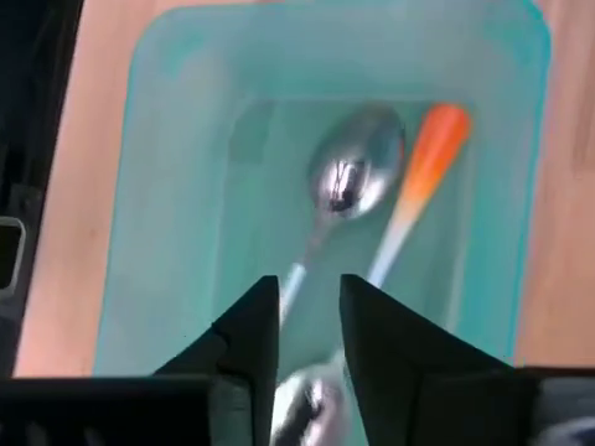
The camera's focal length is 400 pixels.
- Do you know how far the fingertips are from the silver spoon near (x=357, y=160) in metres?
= 0.083
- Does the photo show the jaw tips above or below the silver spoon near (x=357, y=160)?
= below
